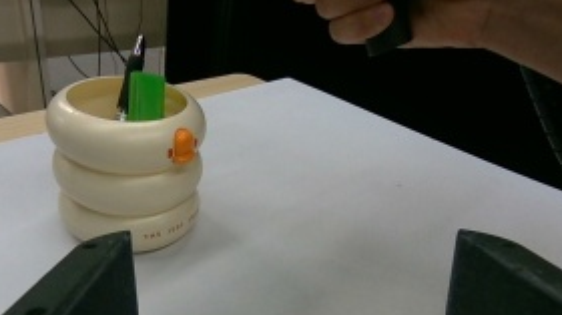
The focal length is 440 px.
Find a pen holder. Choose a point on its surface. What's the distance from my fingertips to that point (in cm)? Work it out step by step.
Where the fingertips would meet: at (295, 254), depth: about 11.4 cm
Pen holder: at (127, 163), depth: about 26.3 cm
Ahead = object depth - fingertip depth = 26.3 - 11.4 = 14.9 cm
Right of the fingertips: about -8.9 cm
Down from the fingertips: about -4.5 cm
Straight-line distance = sqrt(ahead^2 + right^2 + down^2) = sqrt(14.9^2 + (-8.9)^2 + (-4.5)^2) = 17.9 cm
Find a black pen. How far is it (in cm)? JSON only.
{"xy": [135, 59], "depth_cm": 30.8}
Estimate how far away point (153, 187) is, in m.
0.278
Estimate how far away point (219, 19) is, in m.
1.363
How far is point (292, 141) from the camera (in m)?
0.504
